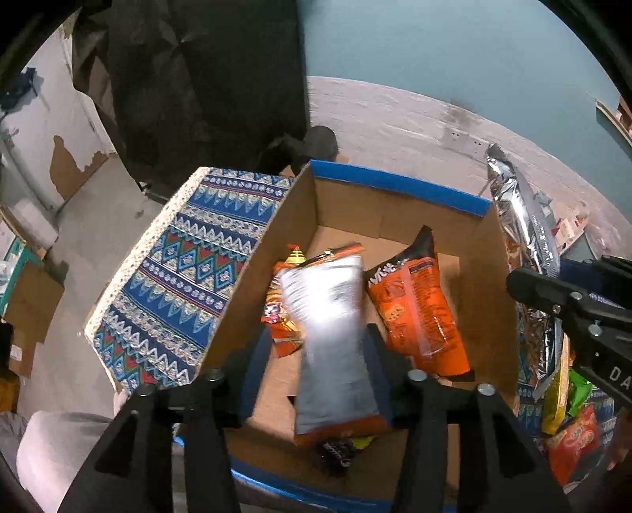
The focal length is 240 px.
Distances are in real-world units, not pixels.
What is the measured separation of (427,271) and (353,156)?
2.668 ft

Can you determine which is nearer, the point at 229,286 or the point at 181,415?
the point at 181,415

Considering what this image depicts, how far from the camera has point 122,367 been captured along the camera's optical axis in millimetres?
225

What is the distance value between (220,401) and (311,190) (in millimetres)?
263

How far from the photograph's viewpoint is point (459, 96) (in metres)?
0.511

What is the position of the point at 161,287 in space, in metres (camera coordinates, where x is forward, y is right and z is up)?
(0.307, -0.226, -0.031)

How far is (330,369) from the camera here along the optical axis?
0.471 ft

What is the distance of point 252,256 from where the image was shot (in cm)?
19.1

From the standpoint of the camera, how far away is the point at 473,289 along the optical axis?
0.773ft

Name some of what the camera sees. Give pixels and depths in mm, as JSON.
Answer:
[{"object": "orange bag", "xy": [419, 312], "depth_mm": 202}, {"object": "open cardboard box", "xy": [395, 186], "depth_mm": 253}, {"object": "white-and-orange snack bag", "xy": [332, 336], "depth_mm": 155}]

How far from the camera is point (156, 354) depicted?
0.789 feet

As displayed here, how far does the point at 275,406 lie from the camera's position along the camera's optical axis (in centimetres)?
22.0

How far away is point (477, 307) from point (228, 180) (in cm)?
43.1

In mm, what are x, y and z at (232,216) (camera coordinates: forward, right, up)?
(376, -133, 82)

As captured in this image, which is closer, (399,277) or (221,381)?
(221,381)

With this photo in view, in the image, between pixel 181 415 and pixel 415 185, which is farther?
pixel 415 185

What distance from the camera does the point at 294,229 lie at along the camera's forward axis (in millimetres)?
267

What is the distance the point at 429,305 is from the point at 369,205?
0.483ft
